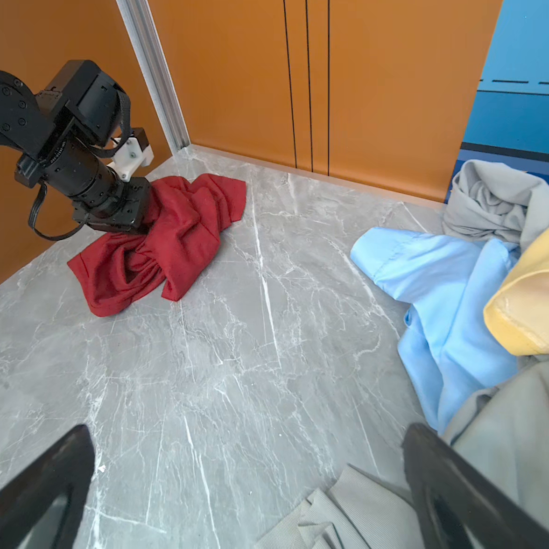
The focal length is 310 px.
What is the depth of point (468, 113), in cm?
41.2
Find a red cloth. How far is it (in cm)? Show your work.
Location: (125, 263)
Opposite edges: (91, 310), (232, 179)
Size in pixels = sqrt((232 - 91)**2 + (310 - 179)**2) = 192 px
Actual size ~ 31.2 cm
Depth = focal length * actual size / size in pixels = 310 * 31.2 / 192 = 50.4 cm
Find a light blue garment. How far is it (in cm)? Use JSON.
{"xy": [443, 273], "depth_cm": 32.9}
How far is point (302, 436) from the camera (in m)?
0.30
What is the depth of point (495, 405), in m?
0.23
